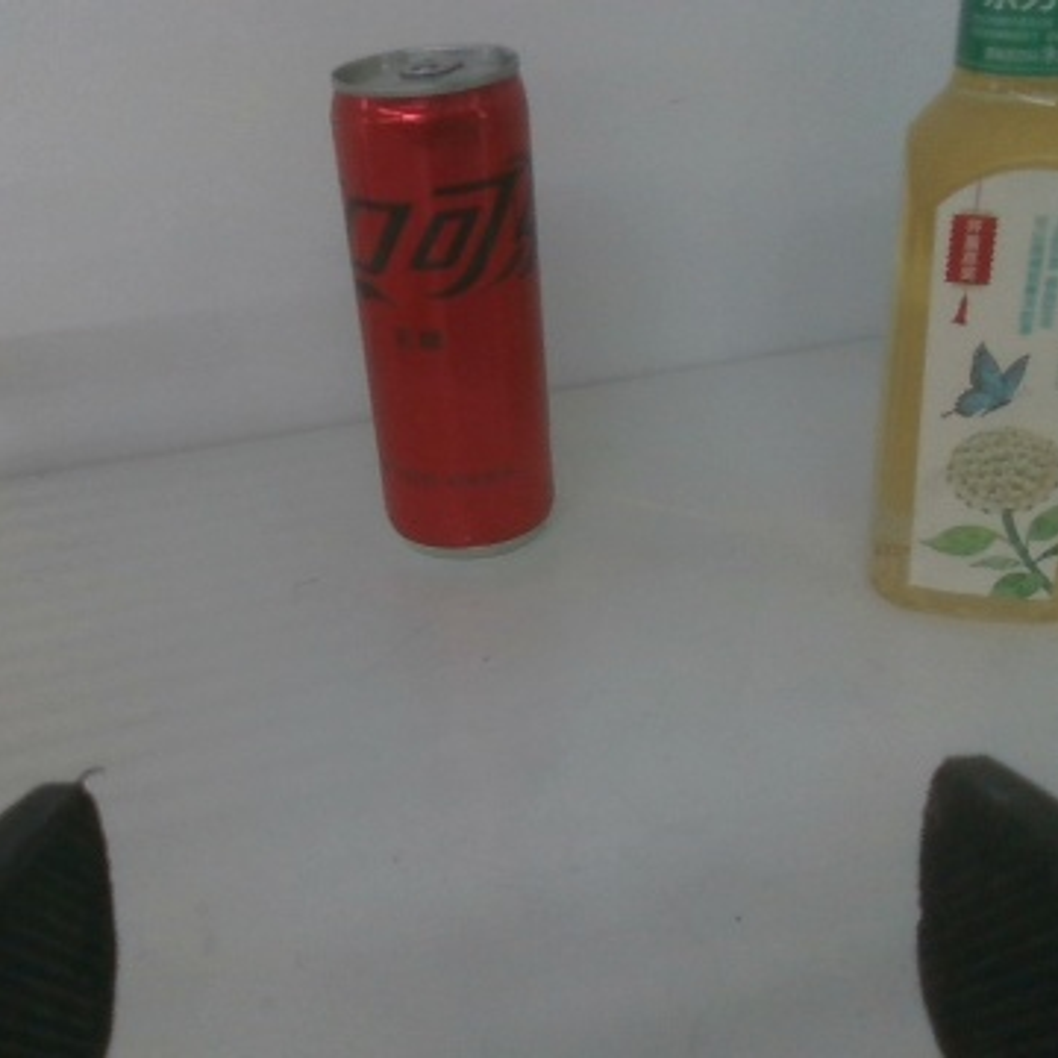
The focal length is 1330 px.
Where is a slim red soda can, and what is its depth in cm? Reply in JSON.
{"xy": [445, 295], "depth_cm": 37.1}
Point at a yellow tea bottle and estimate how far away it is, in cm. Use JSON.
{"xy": [1018, 330], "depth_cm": 32.9}
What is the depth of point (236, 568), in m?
0.432
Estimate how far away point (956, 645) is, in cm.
37.1
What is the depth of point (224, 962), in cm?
28.5
